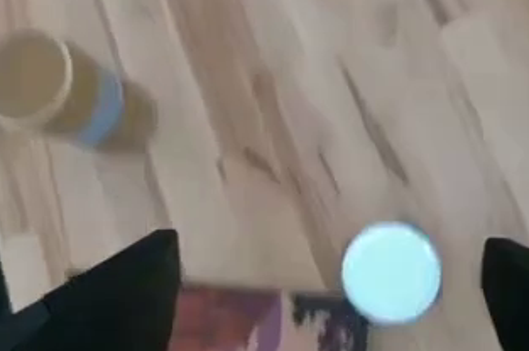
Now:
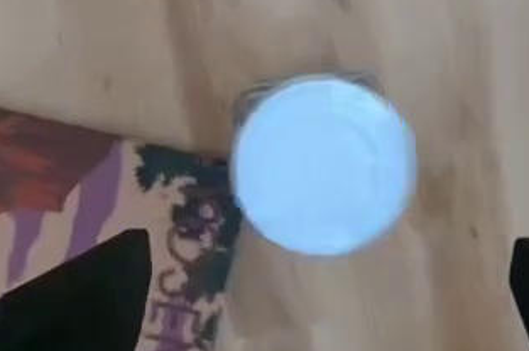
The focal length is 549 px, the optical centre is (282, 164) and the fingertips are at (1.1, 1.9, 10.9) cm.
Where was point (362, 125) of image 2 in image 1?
[414, 248]
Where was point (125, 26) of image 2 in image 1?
[275, 222]
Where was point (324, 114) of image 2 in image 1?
[390, 246]
